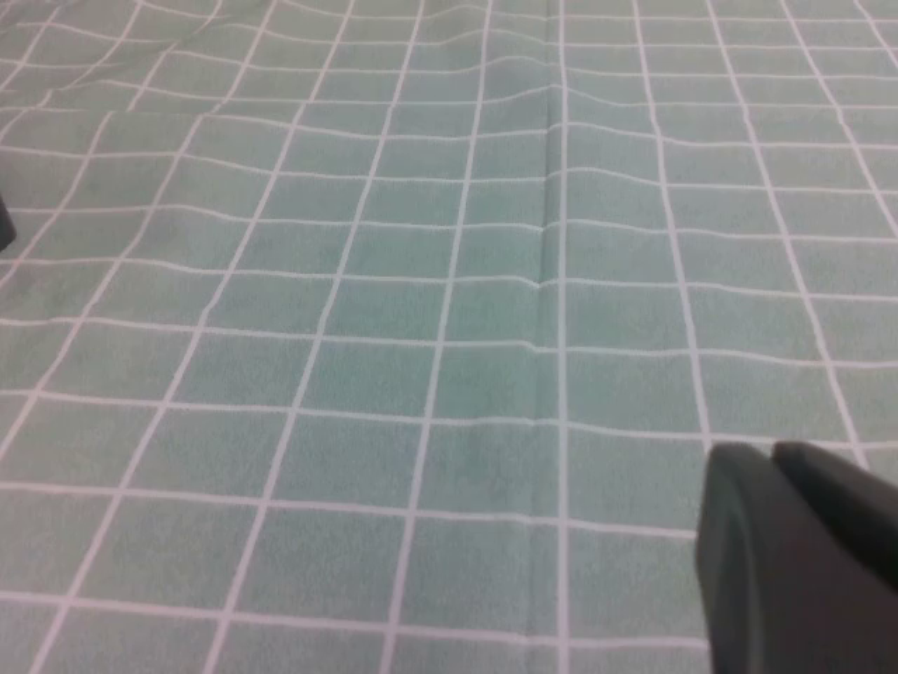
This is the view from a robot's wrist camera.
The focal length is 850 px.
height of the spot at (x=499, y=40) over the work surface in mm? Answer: 0
